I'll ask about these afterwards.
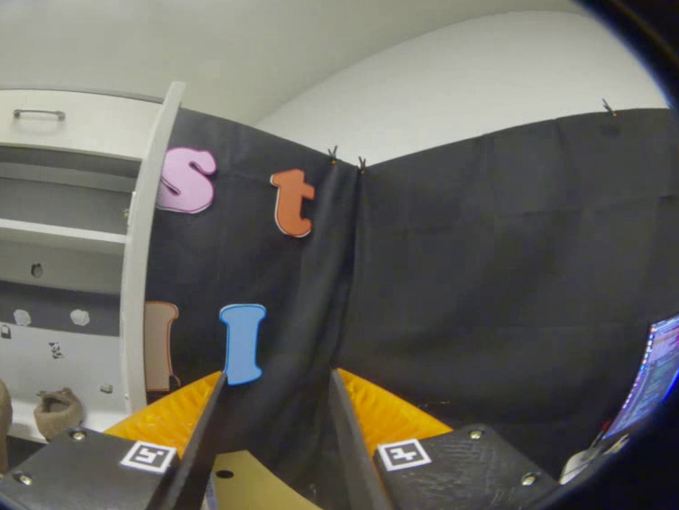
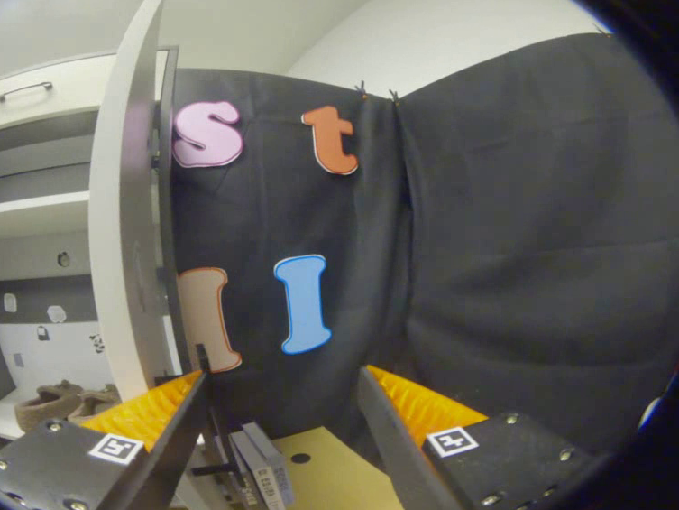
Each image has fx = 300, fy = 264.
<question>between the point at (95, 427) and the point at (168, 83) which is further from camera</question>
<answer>The point at (168, 83).</answer>
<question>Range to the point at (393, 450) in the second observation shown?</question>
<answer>About 8.6 cm.</answer>
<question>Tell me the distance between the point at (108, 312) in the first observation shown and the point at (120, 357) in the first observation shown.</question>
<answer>About 13.9 cm.</answer>
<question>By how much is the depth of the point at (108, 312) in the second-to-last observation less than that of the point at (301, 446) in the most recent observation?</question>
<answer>17.7 cm.</answer>
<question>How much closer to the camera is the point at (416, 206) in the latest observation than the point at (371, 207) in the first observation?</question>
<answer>18.9 cm.</answer>
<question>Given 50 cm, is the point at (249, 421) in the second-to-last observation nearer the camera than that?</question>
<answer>Nope.</answer>
